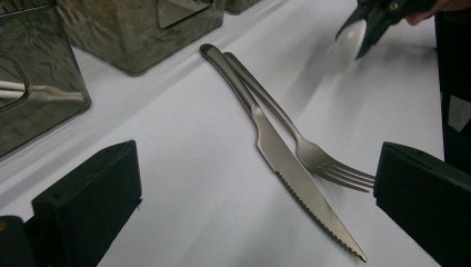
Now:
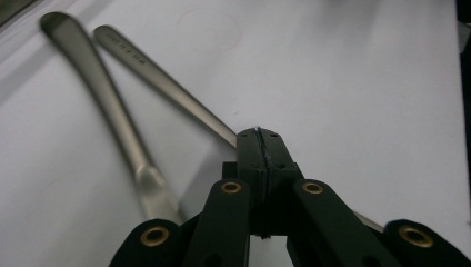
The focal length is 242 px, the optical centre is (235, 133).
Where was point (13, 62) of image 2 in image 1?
[186, 62]
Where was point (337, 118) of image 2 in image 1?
[356, 105]
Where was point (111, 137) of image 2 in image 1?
[234, 95]
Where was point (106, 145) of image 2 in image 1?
[232, 98]
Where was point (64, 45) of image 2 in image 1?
[212, 56]
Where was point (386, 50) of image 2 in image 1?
[388, 80]
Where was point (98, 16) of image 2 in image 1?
[225, 48]
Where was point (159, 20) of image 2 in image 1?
[255, 53]
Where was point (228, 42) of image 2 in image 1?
[292, 66]
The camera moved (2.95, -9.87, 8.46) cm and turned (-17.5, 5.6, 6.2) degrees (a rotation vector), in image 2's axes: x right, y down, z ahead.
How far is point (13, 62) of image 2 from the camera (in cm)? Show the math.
In image 1: (186, 62)
Lens distortion: small
Without the rotation = (186, 62) rotated by (17.5, -5.6, -6.2) degrees = (138, -24)
Parallax in x = 138 - 13 = 125 px
Pixels from centre = 138 - 235 = -97 px
Depth = (focal length * move right - pixels from centre * move ahead) / parallax = (242 * 2.95 - (-97) * 8.46) / 125 = (713.9 - (-820.62)) / 125 = 1534.52 / 125 = 12.3 cm
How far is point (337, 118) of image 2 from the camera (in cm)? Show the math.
In image 1: (356, 105)
Lens distortion: small
Without the rotation = (356, 105) rotated by (17.5, -5.6, -6.2) degrees = (329, 15)
Parallax in y = 15 - 118 = -103 px
Pixels from centre = 15 - 133 = -118 px
Depth = (focal length * move down - pixels from centre * move ahead) / parallax = (242 * (-9.87) - (-118) * 8.46) / (-103) = (-2388.54 - (-998.28)) / (-103) = -1390.26 / (-103) = 13.5 cm
